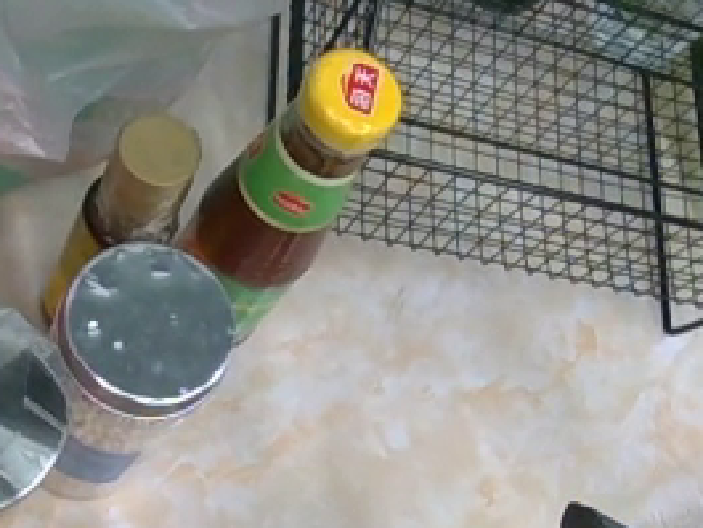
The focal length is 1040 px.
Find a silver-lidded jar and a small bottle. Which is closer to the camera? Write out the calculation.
Silver-lidded jar: pixel (144, 325), depth ≈ 33.4 cm
Small bottle: pixel (269, 210), depth ≈ 38.0 cm
Compare the depths: 33.4 < 38.0
Closer: silver-lidded jar
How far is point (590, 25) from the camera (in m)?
0.620
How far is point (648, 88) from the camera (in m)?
0.640
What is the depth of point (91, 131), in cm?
38.7
